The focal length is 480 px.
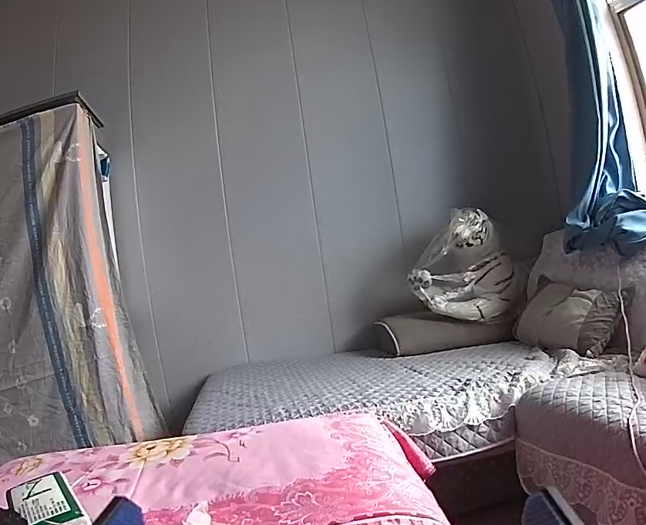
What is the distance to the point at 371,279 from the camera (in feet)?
7.27

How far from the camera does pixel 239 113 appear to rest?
2149 millimetres

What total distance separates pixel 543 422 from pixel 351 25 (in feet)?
6.86

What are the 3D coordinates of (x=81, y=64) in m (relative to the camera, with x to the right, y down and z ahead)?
(-1.187, -1.060, 2.024)

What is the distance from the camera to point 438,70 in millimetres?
2338

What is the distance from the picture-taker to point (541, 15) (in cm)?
222.7

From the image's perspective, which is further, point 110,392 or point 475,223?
point 475,223

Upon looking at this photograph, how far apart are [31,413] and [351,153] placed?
1.77 metres

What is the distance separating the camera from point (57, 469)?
642 millimetres

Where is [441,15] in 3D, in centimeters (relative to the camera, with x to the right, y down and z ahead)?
(63.6, -143.3, 236.7)

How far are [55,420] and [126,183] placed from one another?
3.607ft

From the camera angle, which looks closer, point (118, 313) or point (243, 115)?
point (118, 313)

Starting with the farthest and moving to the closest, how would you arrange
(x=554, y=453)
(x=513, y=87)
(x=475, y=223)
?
(x=513, y=87)
(x=475, y=223)
(x=554, y=453)

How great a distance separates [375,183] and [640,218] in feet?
3.96

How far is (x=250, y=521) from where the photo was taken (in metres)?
0.44

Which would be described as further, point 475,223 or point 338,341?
point 338,341

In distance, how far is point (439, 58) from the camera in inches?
92.32

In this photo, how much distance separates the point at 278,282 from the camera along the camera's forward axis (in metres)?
2.14

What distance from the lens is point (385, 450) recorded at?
0.61 m

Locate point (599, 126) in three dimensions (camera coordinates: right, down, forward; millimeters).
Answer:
(1116, -626, 1677)

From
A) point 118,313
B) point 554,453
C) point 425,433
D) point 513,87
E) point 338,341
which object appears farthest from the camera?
point 513,87

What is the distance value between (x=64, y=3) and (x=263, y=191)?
1603 millimetres

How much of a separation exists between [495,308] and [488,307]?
3.6cm
